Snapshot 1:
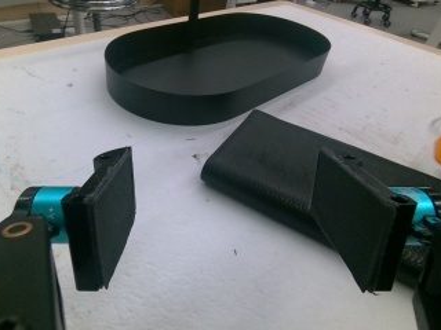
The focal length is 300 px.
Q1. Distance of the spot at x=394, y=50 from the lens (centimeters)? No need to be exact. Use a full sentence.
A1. Along the camera's viewing axis, the spot at x=394, y=50 is 49 centimeters out.

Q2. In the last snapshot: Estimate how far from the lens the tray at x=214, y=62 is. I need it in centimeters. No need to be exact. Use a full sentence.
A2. The distance from the camera to the tray at x=214, y=62 comes out to 36 centimeters.

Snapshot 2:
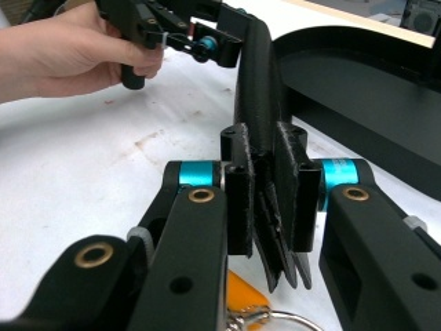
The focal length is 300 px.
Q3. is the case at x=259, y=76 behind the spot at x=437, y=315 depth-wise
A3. yes

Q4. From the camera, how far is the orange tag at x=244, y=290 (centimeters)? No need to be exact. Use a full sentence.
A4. The estimated depth of the orange tag at x=244, y=290 from the camera is 18 centimeters.

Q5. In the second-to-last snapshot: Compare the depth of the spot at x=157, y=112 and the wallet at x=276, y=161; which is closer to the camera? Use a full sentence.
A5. Of the spot at x=157, y=112 and the wallet at x=276, y=161, nearest the camera position is the wallet at x=276, y=161.

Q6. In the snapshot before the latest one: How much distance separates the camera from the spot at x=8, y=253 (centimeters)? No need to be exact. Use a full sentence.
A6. From where the picture was taken, the spot at x=8, y=253 is about 5 centimeters away.

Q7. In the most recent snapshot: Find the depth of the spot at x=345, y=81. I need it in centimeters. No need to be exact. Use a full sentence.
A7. As far as I can tell, the spot at x=345, y=81 is 33 centimeters from the camera.

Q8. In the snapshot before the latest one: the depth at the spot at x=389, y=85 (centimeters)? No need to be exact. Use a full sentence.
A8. The depth of the spot at x=389, y=85 is 38 centimeters.

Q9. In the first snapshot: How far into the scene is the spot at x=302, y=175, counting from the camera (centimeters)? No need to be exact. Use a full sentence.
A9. The spot at x=302, y=175 is at a depth of 20 centimeters.

